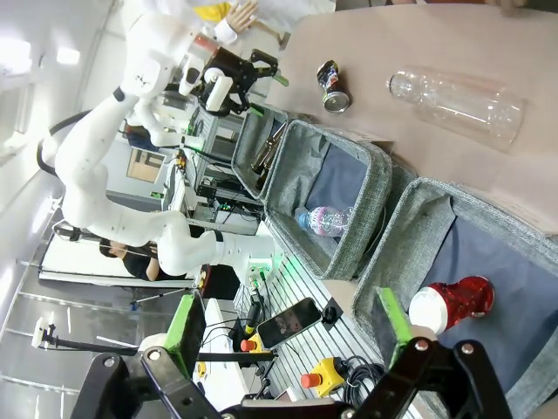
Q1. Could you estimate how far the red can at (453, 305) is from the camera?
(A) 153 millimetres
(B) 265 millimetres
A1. (B) 265 millimetres

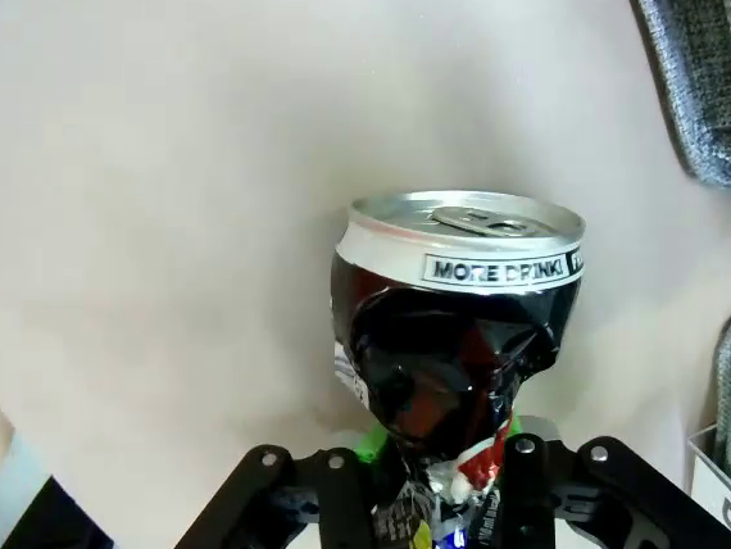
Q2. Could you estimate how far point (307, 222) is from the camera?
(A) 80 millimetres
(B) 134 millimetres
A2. (B) 134 millimetres

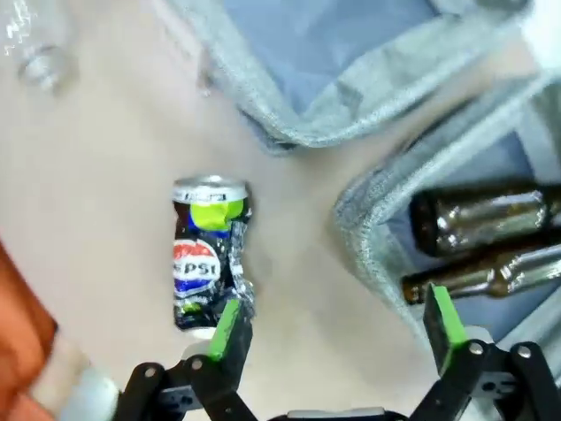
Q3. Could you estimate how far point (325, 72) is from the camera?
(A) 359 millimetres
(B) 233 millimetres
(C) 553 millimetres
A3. (B) 233 millimetres

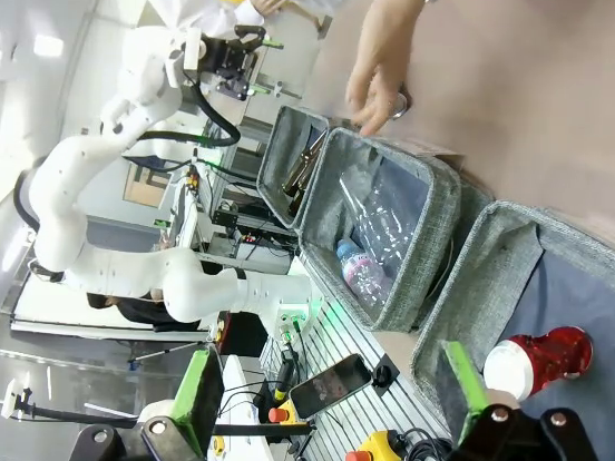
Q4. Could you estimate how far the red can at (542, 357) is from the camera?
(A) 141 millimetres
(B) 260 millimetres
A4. (B) 260 millimetres

